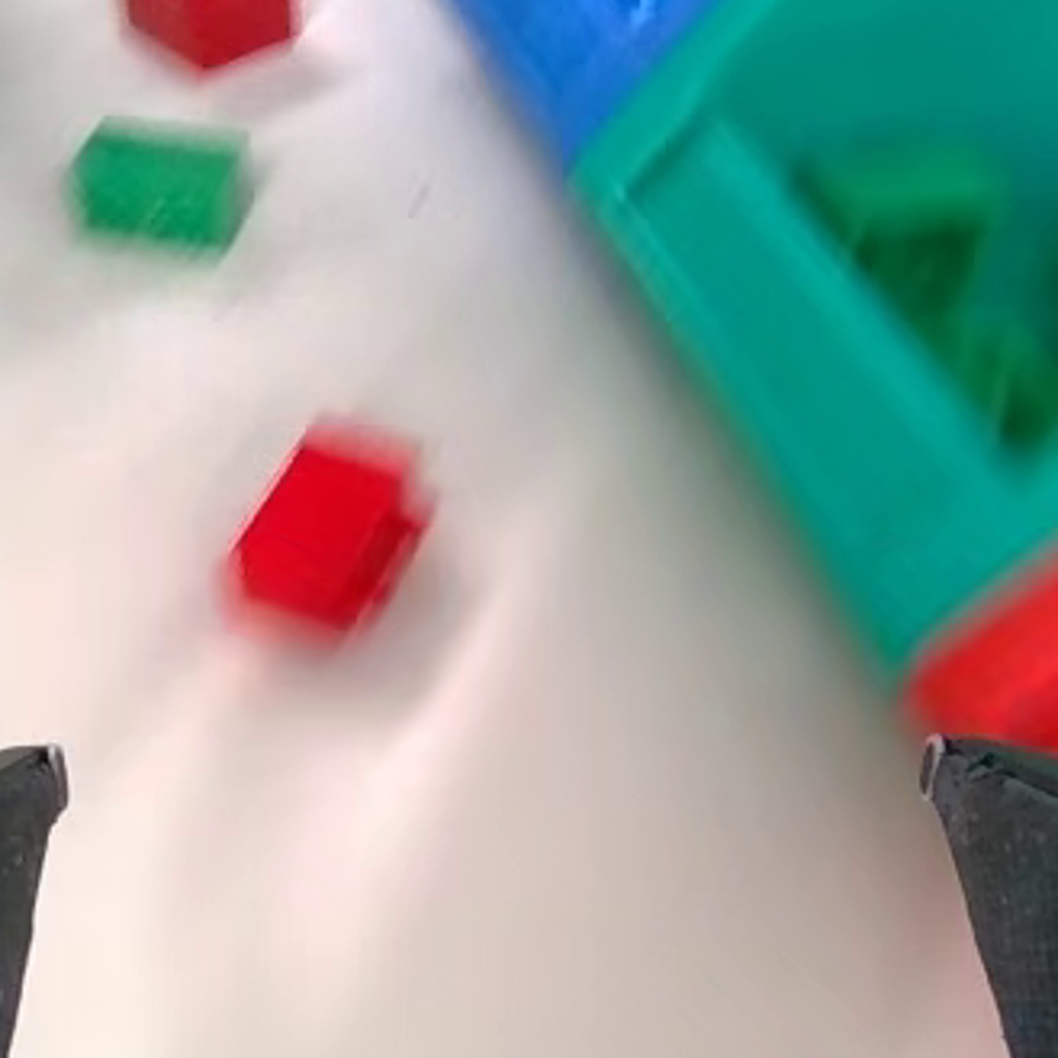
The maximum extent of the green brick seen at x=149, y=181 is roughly 35 millimetres.
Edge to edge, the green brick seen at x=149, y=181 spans 23 millimetres.
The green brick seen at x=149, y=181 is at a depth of 254 millimetres.
